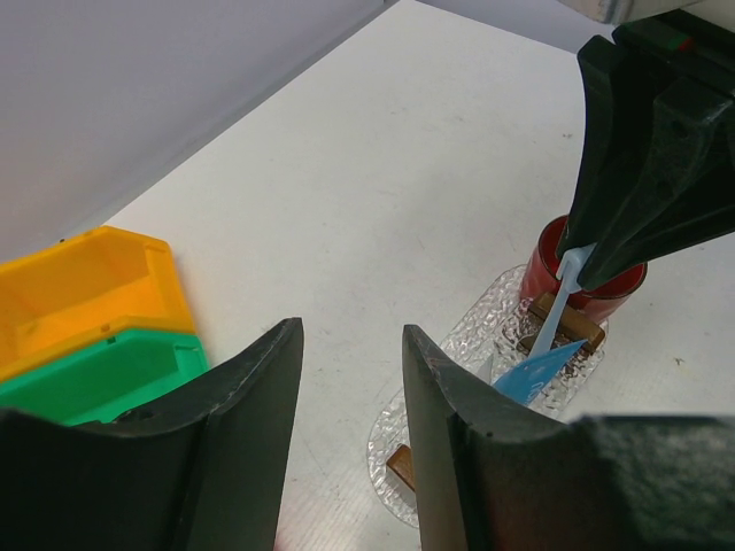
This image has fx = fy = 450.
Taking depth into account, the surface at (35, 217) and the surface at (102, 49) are 20.1 centimetres apart.
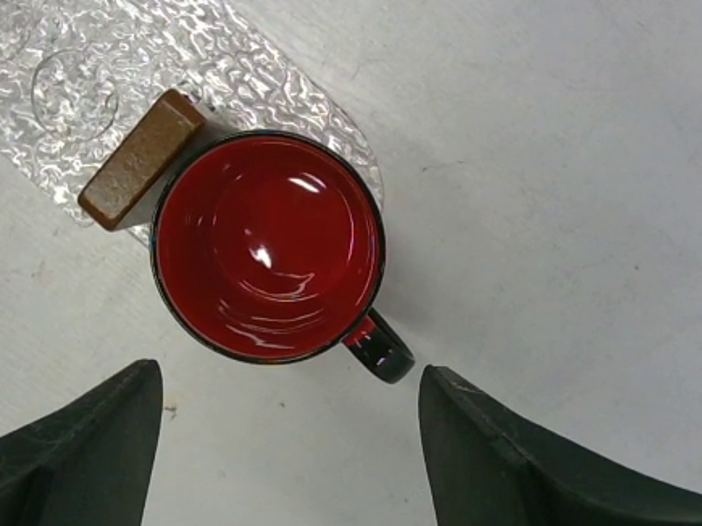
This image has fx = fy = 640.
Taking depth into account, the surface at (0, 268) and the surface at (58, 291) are 3.3 centimetres apart.
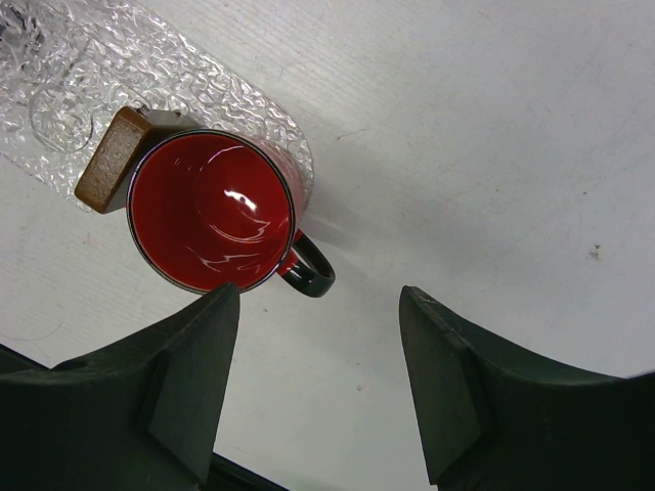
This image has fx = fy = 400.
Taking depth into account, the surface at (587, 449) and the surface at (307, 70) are 26.7 centimetres apart.
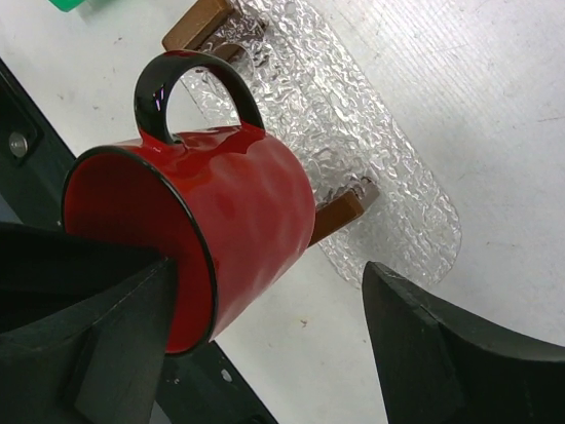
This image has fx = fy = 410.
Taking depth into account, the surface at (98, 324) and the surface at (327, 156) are 29.2 centimetres apart.
